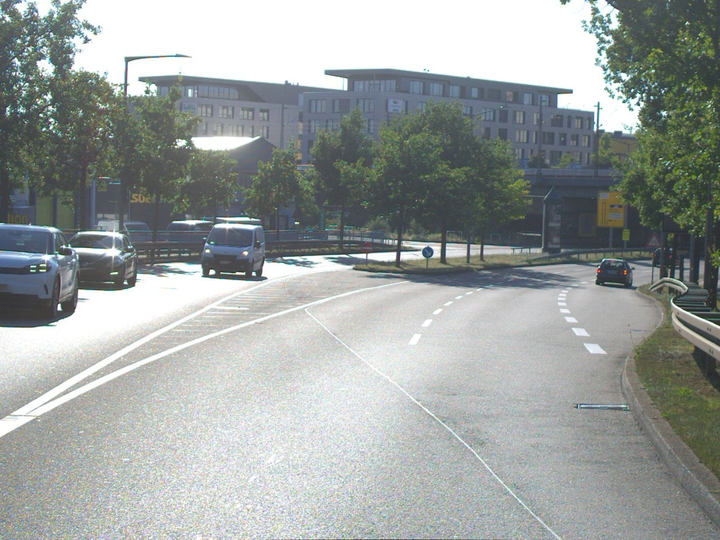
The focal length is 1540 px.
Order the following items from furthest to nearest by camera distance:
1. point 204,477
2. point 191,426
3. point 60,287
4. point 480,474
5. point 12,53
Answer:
point 12,53
point 60,287
point 191,426
point 480,474
point 204,477

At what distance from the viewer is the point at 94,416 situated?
12.8m

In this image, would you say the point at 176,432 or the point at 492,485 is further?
the point at 176,432

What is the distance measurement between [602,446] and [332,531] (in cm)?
464

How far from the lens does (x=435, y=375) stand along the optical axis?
18849 mm

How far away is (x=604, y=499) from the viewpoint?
9810 millimetres

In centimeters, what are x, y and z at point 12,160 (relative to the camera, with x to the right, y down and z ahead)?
(-1105, -346, 4918)

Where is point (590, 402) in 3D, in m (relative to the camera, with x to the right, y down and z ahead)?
(2.41, 1.38, 16.11)

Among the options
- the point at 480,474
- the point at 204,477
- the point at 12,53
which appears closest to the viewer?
the point at 204,477

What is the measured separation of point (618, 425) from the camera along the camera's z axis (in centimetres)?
1399

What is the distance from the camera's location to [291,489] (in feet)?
32.1

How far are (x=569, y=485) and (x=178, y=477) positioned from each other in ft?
8.42

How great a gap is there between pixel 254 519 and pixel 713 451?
12.5 ft

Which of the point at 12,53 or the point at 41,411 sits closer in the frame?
the point at 41,411

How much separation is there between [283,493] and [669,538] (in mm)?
2430

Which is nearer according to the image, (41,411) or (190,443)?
(190,443)

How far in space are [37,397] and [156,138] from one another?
146ft

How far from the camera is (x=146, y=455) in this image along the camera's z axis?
35.4ft

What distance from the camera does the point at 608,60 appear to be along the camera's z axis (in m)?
32.9

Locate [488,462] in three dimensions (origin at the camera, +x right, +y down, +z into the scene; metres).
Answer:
(0.94, 1.40, 11.26)

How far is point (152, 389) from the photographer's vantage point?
50.7ft

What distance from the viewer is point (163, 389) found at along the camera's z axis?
15.5 m

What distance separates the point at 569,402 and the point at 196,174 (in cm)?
5630
